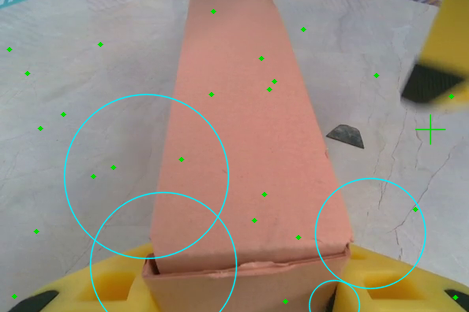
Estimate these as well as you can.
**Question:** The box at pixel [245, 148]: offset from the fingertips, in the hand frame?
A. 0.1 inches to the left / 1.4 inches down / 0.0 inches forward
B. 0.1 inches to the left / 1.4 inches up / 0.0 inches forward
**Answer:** B

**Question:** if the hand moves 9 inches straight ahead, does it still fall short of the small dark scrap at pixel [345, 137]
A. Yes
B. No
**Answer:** B

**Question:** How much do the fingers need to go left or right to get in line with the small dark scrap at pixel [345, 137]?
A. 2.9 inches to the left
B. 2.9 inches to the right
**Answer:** B

